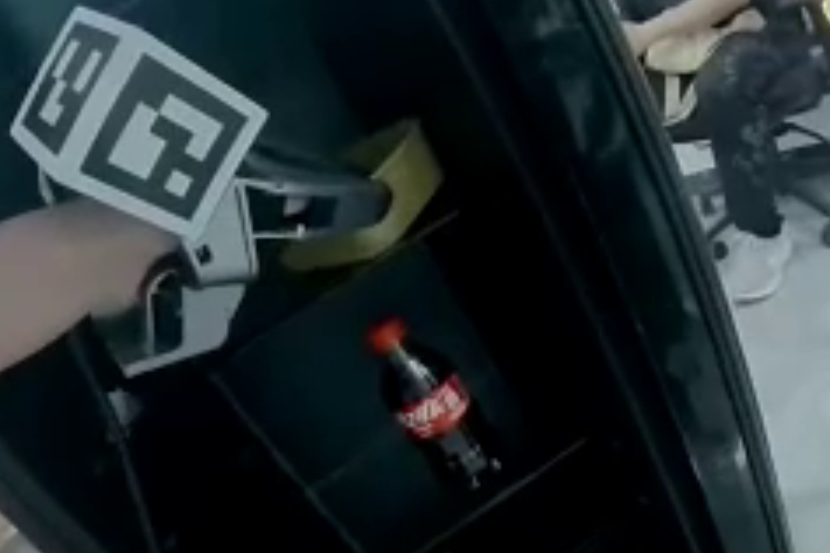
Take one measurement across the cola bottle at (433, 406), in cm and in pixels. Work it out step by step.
True size ≈ 16.3 cm
Opposite edges: (381, 328), (488, 488)
Size in pixels = √((488 - 381)² + (488 - 328)²) = 192 px
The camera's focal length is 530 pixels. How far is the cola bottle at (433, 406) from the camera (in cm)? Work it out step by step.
Distance = focal length × true size / size in pixels = 530 × 16.3 / 192 = 45.0 cm
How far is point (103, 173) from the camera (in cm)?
17.6
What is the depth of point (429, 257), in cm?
40.5
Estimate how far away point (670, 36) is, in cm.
125.6
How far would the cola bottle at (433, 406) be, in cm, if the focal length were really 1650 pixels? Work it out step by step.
Distance = focal length × true size / size in pixels = 1650 × 16.3 / 192 = 140.1 cm
